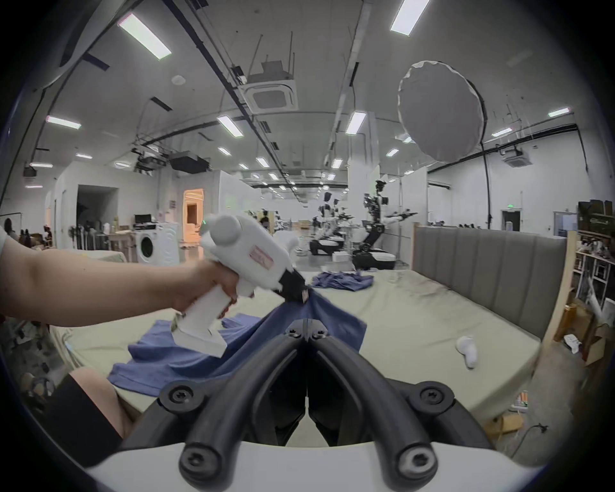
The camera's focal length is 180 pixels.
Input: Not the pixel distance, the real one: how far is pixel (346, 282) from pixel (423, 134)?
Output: 136.5 cm
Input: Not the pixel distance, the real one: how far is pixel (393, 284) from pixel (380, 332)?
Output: 51.7 cm
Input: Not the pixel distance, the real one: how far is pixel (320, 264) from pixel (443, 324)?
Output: 311.2 cm
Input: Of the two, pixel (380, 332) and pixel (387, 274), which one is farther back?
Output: pixel (387, 274)
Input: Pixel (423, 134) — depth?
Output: 112.4 cm
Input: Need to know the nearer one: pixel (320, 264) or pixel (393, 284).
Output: pixel (393, 284)
